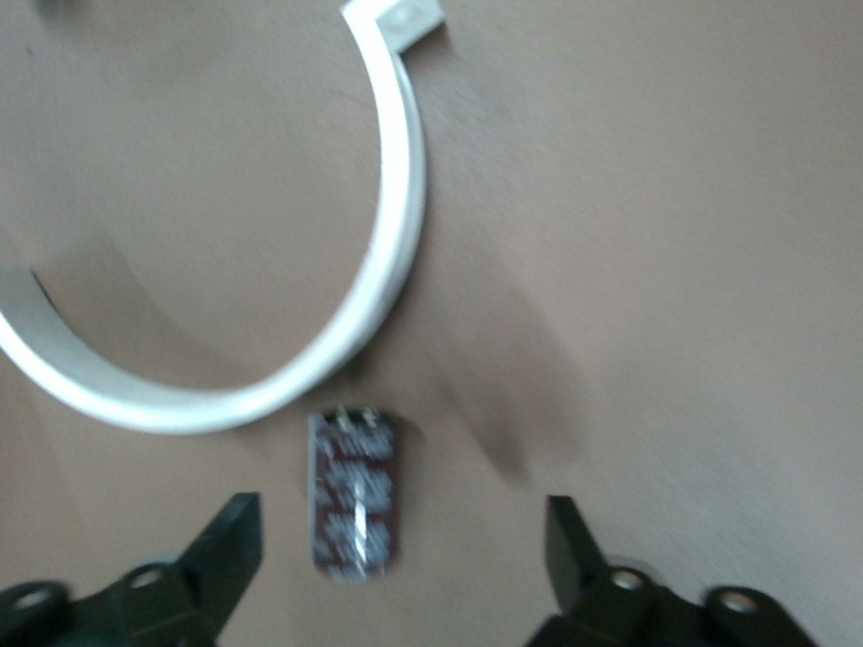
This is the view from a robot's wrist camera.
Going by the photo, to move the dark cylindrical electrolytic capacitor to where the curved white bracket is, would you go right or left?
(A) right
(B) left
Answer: B
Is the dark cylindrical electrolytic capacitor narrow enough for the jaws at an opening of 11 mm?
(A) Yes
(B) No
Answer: B
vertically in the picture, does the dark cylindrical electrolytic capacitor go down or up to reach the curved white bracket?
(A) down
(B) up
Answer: B
